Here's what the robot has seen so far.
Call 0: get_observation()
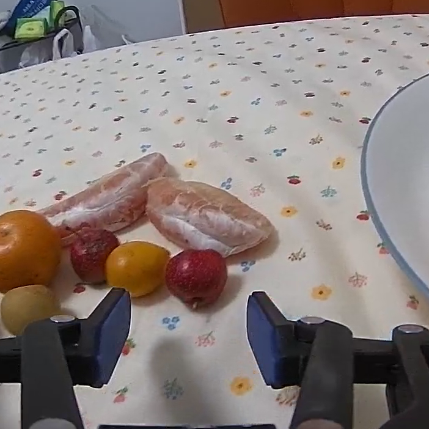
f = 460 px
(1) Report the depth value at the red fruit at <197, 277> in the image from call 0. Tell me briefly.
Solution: Its depth is about 17.9 cm.
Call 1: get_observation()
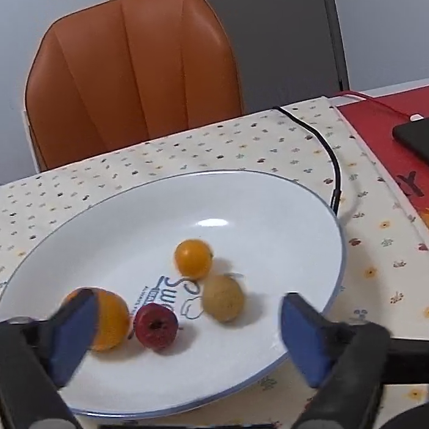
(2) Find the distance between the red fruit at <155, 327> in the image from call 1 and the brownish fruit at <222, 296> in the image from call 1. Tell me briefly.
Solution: Somewhere around 4.0 cm.
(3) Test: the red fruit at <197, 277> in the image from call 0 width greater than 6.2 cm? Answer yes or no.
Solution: No
